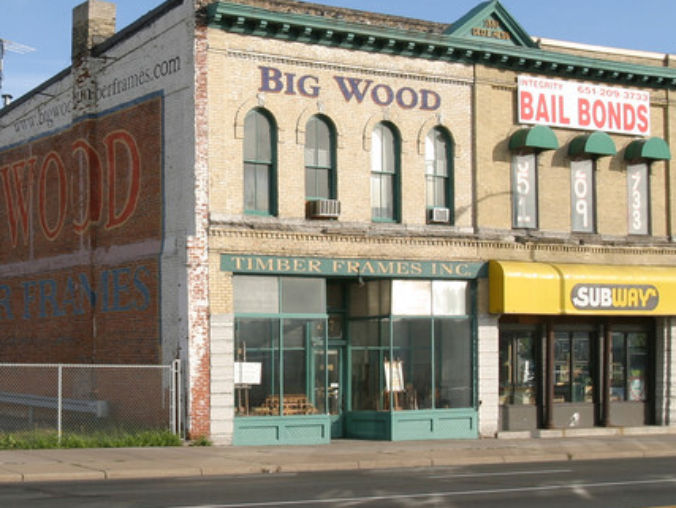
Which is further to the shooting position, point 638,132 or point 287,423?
point 638,132

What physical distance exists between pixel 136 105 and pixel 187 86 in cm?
256

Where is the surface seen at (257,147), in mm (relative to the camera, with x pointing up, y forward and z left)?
(2368, 26341, 1802)

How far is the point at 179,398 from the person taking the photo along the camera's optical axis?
82.3 ft

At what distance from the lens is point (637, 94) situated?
32488 mm

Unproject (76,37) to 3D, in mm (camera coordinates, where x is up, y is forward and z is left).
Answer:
(5673, 30621, 6830)

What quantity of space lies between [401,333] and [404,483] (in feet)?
29.3

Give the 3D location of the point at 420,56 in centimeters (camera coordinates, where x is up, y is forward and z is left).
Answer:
(478, 2863, -199)

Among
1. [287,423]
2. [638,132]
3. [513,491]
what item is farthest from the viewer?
[638,132]

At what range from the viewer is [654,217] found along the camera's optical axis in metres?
33.1

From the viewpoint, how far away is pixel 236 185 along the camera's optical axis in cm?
2575

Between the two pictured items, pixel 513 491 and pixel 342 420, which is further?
pixel 342 420

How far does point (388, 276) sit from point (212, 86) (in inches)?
244

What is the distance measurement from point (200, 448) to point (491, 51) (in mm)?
12340

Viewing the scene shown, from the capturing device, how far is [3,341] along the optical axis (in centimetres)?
3429

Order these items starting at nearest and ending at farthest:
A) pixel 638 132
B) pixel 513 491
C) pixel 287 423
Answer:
pixel 513 491 < pixel 287 423 < pixel 638 132

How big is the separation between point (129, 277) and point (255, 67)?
5.75 metres

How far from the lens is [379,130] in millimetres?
28249

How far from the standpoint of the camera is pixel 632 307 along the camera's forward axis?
31210mm

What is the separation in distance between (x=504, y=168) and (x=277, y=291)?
7.23 meters

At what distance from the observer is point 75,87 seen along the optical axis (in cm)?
3041

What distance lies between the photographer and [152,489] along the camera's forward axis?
1777cm

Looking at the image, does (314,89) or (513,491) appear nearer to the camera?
(513,491)
